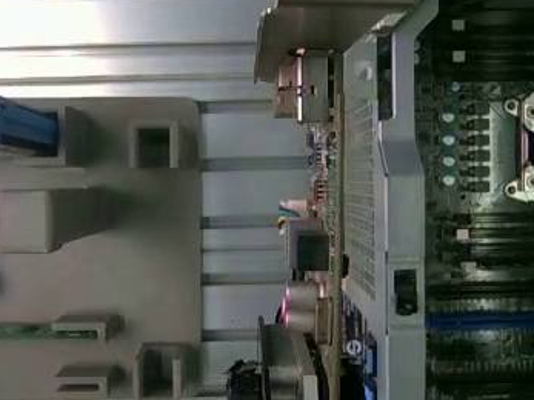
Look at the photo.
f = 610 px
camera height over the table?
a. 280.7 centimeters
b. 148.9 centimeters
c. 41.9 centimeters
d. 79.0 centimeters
c
